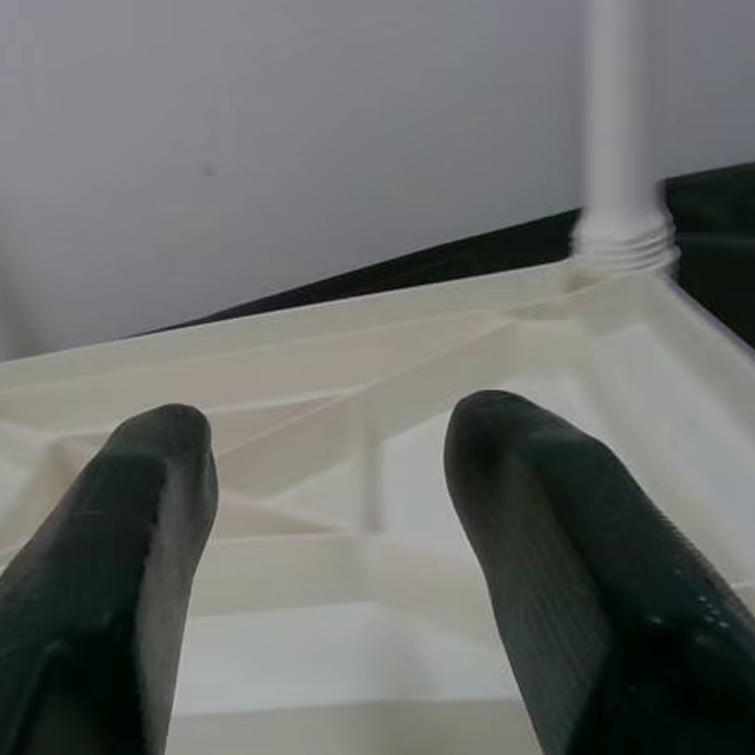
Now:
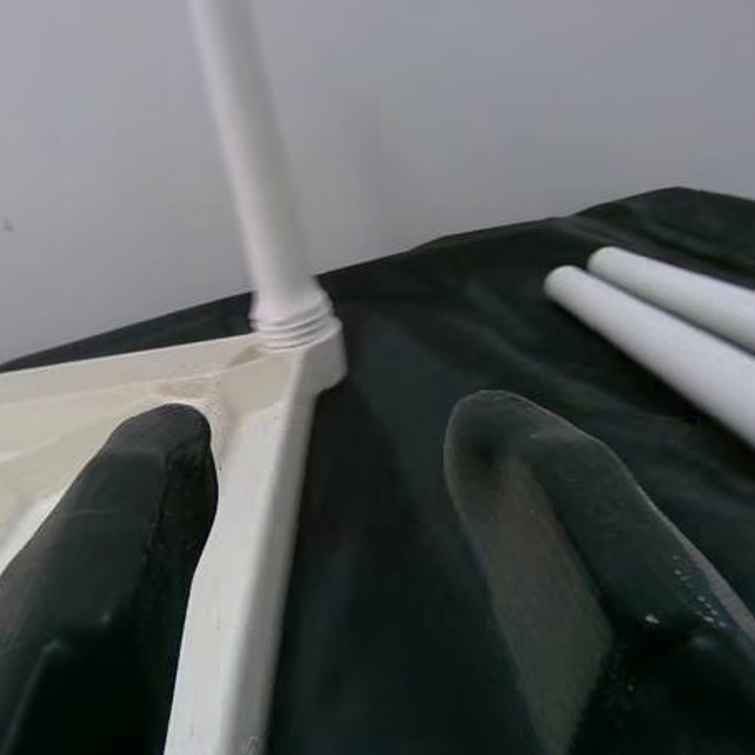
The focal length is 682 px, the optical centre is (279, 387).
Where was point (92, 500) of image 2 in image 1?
on the gripper
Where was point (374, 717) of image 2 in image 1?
out of view
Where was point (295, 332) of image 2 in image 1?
[641, 253]
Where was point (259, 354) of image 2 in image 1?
[589, 279]
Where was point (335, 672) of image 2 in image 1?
out of view
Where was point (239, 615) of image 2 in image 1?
out of view
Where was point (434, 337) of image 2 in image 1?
[748, 270]
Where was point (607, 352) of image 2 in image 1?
out of view
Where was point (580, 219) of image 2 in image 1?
out of view
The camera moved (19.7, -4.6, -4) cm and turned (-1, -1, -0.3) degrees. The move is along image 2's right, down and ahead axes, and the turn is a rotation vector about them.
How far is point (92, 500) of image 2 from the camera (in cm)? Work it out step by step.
Same point in image 1: it moves with the camera, so can't triangulate
Depth by eye ≈ 6.9 cm
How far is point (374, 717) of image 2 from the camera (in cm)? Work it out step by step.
Same point in image 1: out of view, so can't triangulate
Depth by eye ≈ 22.1 cm
